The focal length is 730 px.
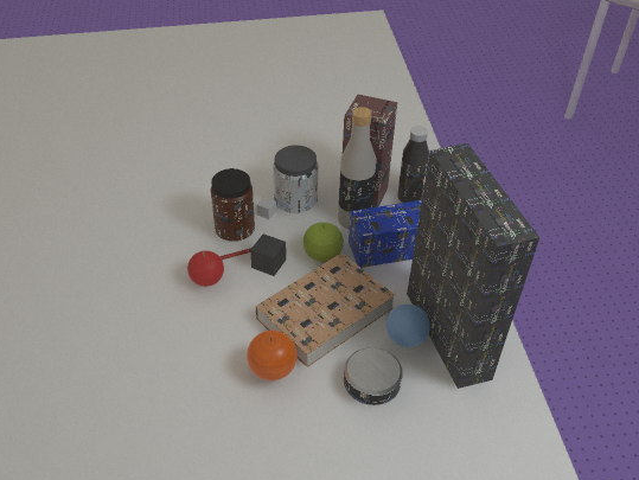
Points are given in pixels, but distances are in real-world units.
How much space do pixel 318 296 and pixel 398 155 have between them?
1.459ft

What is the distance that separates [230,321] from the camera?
1.17 m

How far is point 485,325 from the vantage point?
99.1 cm

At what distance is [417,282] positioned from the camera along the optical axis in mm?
1159

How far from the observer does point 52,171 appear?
4.733ft

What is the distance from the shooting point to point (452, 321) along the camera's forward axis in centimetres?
105.6

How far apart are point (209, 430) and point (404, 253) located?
1.513 feet

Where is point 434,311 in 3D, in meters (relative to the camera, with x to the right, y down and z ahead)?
(0.174, 0.108, 1.114)

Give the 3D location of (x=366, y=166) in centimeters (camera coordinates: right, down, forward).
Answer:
(7.9, -12.3, 123.6)

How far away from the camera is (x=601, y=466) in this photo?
1.67m

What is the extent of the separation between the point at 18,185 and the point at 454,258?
88.8cm

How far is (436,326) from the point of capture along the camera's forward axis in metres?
1.12

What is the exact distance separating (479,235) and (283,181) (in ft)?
1.57

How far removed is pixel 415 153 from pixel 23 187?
761mm

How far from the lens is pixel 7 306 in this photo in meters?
1.18

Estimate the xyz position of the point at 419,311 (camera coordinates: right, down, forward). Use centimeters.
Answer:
(15.0, 10.8, 111.1)

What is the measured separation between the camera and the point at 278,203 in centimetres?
135.8

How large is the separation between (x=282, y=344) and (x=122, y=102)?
2.720ft
